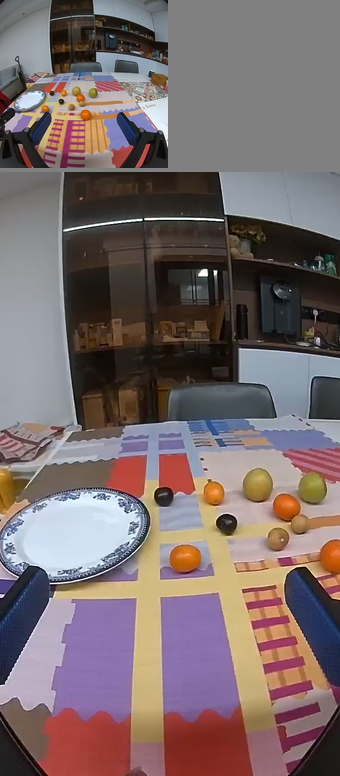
What is the distance between the camera and the blue-rimmed white plate near (30, 100)? Give it in centimetres. Use a full sentence.
Answer:
Along the camera's viewing axis, the blue-rimmed white plate near (30, 100) is 38.7 centimeters out.
depth from camera for the point at (126, 151)
Give it in centimetres. Use a full sentence.
Answer:
The distance from the camera to the point at (126, 151) is 14.1 centimeters.
Need to know the nearer one: the point at (105, 135) or the point at (135, 116). Use a full sentence.
Answer:
Of the two, the point at (105, 135) and the point at (135, 116), the one nearest the camera is the point at (105, 135).
